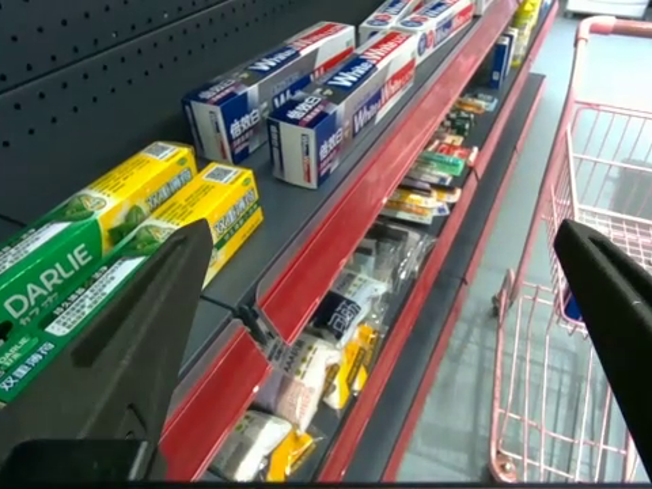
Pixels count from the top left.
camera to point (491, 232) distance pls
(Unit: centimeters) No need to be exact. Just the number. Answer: 146
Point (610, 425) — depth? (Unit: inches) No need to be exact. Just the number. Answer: 44
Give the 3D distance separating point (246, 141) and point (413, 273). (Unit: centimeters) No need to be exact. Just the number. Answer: 52
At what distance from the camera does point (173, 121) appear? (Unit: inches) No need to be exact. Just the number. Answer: 21
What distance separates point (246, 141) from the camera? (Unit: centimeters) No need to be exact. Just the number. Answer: 40
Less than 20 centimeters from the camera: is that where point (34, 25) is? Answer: Nope.
